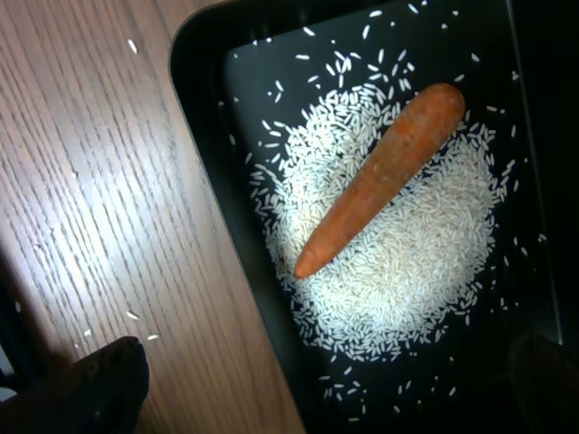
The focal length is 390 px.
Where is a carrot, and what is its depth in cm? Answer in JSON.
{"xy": [421, 130], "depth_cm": 19.3}
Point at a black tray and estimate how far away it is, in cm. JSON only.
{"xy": [522, 34], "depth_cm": 21.1}
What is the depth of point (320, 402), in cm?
25.7
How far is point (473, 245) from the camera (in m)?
0.241
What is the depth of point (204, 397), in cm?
25.2
